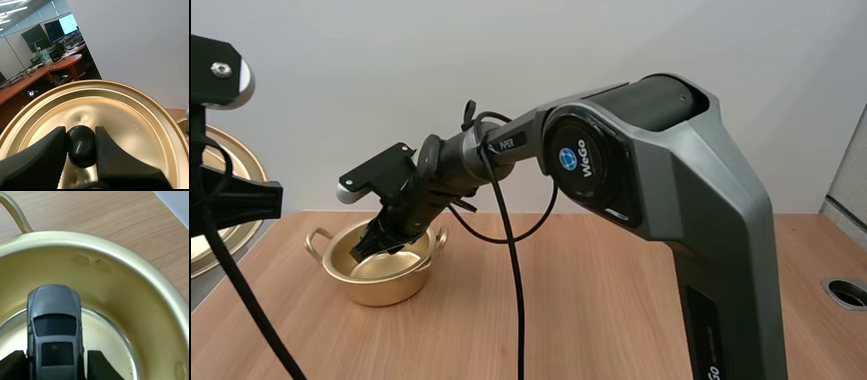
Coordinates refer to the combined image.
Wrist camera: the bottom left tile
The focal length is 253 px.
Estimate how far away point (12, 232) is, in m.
0.254
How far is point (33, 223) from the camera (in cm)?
25.9
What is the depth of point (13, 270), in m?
0.171
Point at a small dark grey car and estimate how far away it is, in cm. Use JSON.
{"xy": [56, 358], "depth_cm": 10.7}
